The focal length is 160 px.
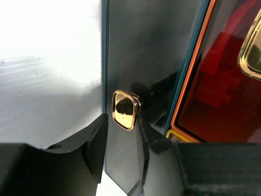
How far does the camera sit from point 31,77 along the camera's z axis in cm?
11.4

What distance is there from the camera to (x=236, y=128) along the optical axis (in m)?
0.102

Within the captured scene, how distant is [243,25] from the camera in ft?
0.251

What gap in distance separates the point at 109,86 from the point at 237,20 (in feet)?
0.392

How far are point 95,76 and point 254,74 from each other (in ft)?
0.419

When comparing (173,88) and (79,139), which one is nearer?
(79,139)

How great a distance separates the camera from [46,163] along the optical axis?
39 millimetres

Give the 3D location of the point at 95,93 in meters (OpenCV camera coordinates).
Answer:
(-0.035, -0.007, 0.172)

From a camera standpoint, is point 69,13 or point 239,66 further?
point 69,13

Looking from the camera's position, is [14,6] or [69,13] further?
[69,13]

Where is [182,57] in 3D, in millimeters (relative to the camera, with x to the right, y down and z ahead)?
(35, -27, 103)

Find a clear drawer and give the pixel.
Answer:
(151, 53)

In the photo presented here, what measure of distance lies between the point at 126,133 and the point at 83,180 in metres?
0.110

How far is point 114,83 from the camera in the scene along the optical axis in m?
0.161

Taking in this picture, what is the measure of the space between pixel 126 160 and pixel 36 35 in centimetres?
16.5

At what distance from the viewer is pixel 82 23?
0.125 m

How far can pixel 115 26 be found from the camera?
0.432 feet

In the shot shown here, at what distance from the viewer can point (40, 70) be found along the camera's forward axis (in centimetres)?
11.7
